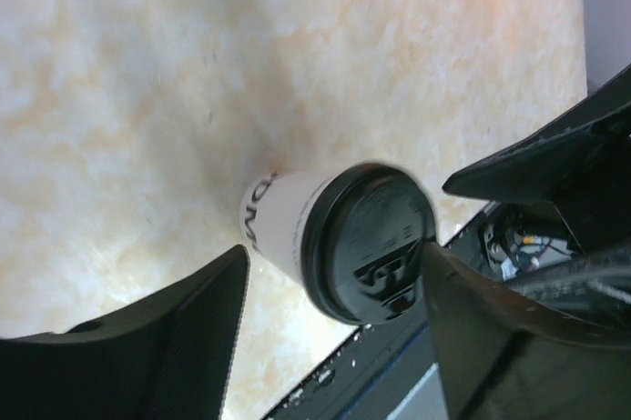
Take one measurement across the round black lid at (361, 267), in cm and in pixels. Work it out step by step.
Actual size: about 8.4 cm
Opposite edges: (348, 323), (386, 166)
Size in the image = sqrt((386 - 348)^2 + (323 - 166)^2) = 162 px
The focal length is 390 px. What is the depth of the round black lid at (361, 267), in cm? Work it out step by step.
Distance from the camera = focal length * actual size / size in the image = 390 * 8.4 / 162 = 20.2 cm
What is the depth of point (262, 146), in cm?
28.5
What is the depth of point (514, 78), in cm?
48.4
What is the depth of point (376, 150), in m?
0.355
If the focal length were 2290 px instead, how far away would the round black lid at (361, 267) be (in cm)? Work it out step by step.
Distance from the camera = focal length * actual size / size in the image = 2290 * 8.4 / 162 = 118.7 cm
